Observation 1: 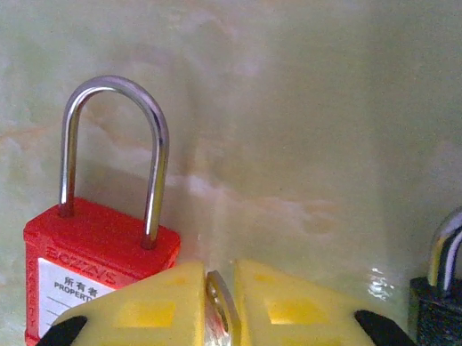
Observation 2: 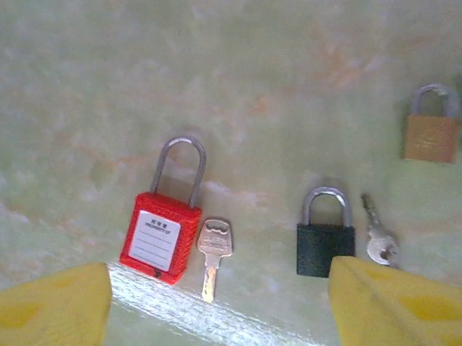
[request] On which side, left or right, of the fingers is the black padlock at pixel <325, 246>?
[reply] Right for the black padlock at pixel <325, 246>.
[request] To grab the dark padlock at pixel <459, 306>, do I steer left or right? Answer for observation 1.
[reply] Right, as far as I can tell.
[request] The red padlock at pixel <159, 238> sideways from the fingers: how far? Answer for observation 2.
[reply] Roughly 34 mm left.
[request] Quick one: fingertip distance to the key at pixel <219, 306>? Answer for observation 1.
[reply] Estimated at 11 mm.
